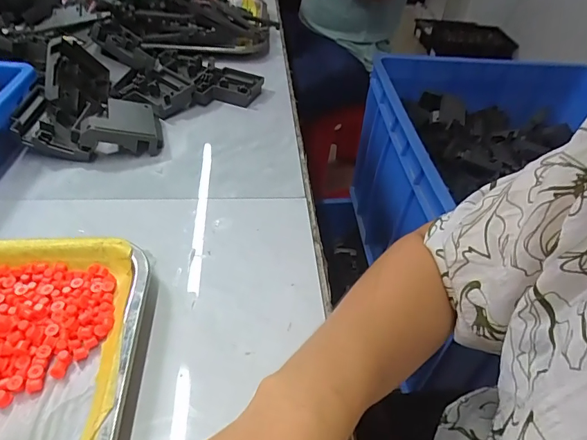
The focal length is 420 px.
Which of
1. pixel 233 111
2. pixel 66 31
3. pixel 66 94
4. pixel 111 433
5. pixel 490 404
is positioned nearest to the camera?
pixel 111 433

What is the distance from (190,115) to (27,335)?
0.329 metres

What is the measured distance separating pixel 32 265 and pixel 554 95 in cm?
104.9

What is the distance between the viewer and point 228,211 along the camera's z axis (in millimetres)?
410

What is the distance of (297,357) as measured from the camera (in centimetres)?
22.5

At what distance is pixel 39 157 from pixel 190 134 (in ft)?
0.523

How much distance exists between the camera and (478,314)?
0.872 ft

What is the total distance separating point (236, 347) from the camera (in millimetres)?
307

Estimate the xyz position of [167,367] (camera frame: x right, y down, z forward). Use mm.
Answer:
(-87, 101, 290)

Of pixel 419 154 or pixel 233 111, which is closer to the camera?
pixel 233 111

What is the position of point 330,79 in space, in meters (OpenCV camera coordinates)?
(0.103, -0.392, 1.179)

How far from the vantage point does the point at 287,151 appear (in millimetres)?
496

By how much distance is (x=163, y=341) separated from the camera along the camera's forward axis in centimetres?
30.4

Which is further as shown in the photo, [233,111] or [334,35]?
[334,35]

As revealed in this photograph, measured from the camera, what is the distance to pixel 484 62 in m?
0.890

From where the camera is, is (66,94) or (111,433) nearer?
(111,433)

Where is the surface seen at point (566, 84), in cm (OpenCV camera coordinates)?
(60.4, -29.9, 93.8)

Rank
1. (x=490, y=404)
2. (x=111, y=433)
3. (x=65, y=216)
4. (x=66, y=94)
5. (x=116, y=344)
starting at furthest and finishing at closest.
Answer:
(x=66, y=94), (x=65, y=216), (x=490, y=404), (x=116, y=344), (x=111, y=433)

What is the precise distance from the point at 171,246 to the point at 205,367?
122 mm

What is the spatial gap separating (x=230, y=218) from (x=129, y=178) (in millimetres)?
121

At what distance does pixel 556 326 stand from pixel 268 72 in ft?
1.716

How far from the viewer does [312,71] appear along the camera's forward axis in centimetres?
115.5

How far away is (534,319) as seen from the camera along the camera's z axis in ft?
0.722
